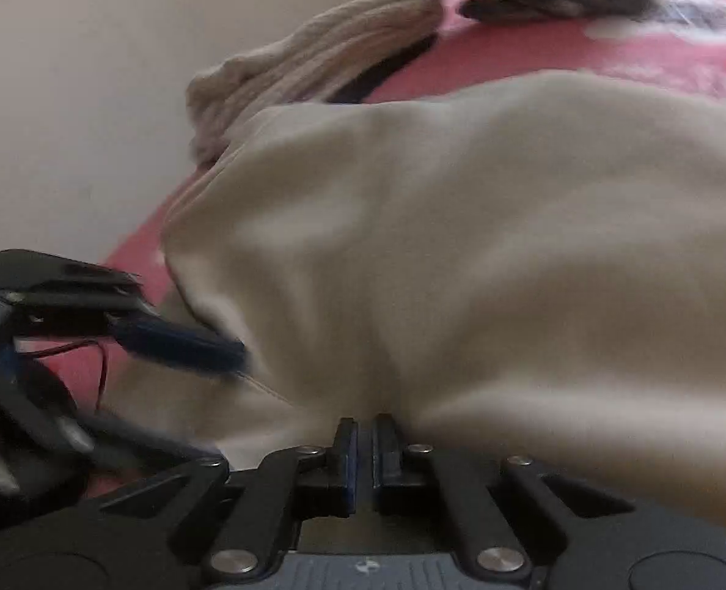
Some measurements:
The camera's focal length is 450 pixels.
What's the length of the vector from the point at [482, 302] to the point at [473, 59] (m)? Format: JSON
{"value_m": 0.371}
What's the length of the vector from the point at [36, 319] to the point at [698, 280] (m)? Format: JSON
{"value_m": 0.241}
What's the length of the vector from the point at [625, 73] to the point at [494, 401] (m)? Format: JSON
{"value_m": 0.295}
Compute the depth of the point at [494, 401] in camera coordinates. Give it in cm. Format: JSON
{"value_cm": 11.0}
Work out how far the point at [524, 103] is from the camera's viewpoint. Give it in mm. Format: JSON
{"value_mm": 180}
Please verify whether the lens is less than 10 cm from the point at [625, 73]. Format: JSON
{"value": false}
